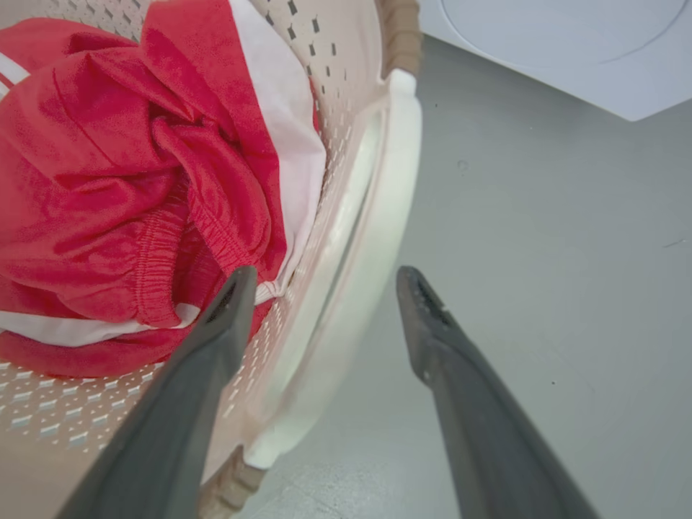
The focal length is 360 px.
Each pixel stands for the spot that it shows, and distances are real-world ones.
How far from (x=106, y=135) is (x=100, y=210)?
0.125ft

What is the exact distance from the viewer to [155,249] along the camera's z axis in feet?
0.612

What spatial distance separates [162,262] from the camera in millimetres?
188

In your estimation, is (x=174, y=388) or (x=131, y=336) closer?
(x=174, y=388)

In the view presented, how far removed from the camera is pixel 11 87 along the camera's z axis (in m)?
0.173

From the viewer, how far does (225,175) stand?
184 millimetres

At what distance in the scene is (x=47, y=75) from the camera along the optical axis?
0.159 m

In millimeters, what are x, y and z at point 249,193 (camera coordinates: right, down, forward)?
(-51, -35, 186)

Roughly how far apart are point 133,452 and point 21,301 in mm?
183

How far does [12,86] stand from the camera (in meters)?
0.173

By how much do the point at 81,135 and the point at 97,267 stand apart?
0.067 meters

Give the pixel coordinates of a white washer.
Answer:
[579, 43]

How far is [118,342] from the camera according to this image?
19.8 centimetres

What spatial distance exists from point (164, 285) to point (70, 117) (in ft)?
0.317

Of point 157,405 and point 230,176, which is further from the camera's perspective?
point 230,176

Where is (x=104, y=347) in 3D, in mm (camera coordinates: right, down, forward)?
(-138, 50, 193)

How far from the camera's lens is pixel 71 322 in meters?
0.187
